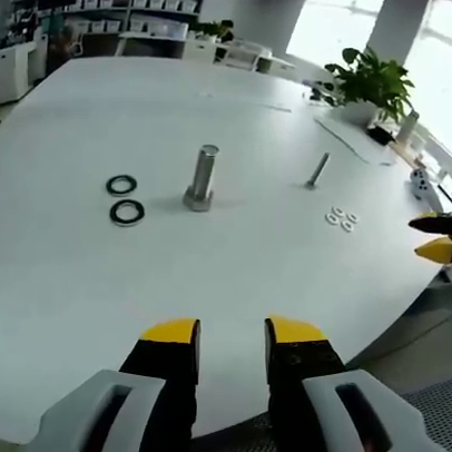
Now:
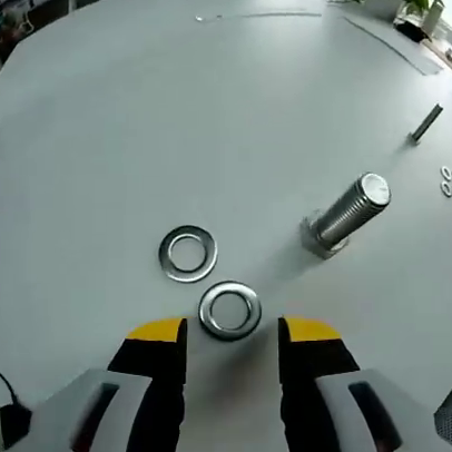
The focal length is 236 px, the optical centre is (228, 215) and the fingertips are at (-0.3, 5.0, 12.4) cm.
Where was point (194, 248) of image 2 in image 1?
[124, 186]
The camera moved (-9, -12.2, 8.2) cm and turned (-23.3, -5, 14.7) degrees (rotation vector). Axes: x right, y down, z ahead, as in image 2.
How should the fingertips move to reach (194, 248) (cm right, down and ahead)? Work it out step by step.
Match in image 1: (124, 186)
Lens distortion: small
Without the rotation = (124, 186) rotated by (23.3, 5, -14.7) degrees = (120, 111)
Disparity in y = 111 − 248 = -137 px
Pixels from centre = 111 − 215 = -104 px
Depth = (focal length × move down − pixels from centre × move ahead) / disparity = (236 × (-12.2) − (-104) × 8.2) / (-137) = (-2879.2 − (-852.8)) / (-137) = -2026.4 / (-137) = 14.8 cm
Right of the camera = (x − centre x) × depth / focal length = (194 − 228) × 14.8 / 236 = -2.1 cm
Down from the camera = (y − centre y) × depth / focal length = (248 − 215) × 14.8 / 236 = 2.1 cm
From the fingertips = (right, down, depth) − fingertips = (-2.1, 2.1, 14.8) − (-0.3, 5.0, 12.4) = (-1.8, -2.9, 2.4) cm
Would the fingertips close on that exact spot? no
